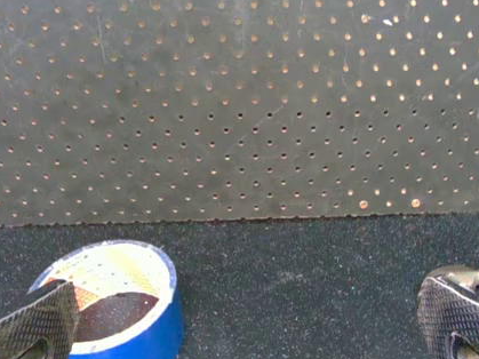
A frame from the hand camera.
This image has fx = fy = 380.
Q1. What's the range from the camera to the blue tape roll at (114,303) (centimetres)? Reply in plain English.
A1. The blue tape roll at (114,303) has a depth from the camera of 29.4 centimeters.

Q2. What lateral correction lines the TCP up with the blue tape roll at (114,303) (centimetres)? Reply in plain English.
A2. The lateral offset of the blue tape roll at (114,303) from the gripper fingertips is 10.9 centimeters left.

